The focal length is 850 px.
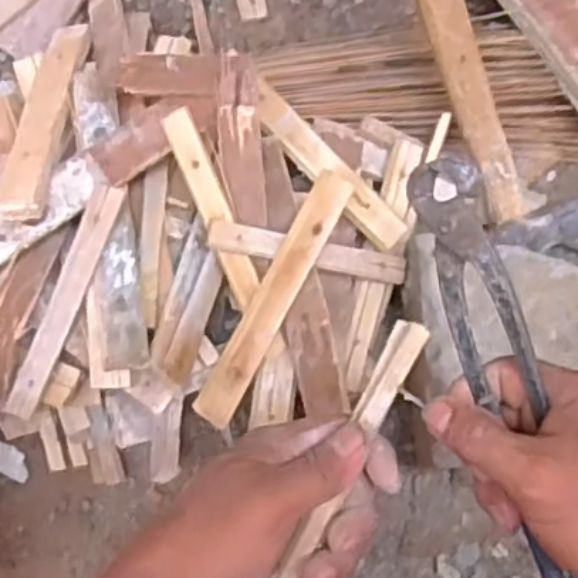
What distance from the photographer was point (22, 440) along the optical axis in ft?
2.090

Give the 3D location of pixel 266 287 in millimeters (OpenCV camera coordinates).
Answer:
(-16, -1, 600)

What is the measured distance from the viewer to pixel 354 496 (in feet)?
1.308

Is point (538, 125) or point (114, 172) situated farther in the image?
point (538, 125)

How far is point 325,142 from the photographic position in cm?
66.0

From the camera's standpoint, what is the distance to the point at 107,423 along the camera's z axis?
624 millimetres

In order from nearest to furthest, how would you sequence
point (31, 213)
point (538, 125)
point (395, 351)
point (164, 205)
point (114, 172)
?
point (395, 351) < point (31, 213) < point (114, 172) < point (164, 205) < point (538, 125)

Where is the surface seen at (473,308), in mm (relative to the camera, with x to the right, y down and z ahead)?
(131, 14, 603)

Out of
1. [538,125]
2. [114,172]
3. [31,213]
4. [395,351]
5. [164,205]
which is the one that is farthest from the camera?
[538,125]

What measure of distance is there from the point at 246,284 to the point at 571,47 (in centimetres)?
33.4

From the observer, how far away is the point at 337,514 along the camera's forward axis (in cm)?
39.6

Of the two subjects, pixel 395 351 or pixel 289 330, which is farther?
pixel 289 330

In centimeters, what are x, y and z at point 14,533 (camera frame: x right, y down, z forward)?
(-20.4, 18.2, 63.0)

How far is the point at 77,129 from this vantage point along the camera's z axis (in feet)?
1.854

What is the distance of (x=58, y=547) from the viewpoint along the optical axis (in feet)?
2.081

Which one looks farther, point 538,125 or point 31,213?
point 538,125

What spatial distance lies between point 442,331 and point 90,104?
290 mm

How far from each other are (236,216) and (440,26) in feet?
0.660

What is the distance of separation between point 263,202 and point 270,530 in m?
0.294

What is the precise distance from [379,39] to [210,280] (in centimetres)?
29.0

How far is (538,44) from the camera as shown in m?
0.696

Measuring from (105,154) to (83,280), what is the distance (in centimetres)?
8.4

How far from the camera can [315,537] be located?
0.400 meters
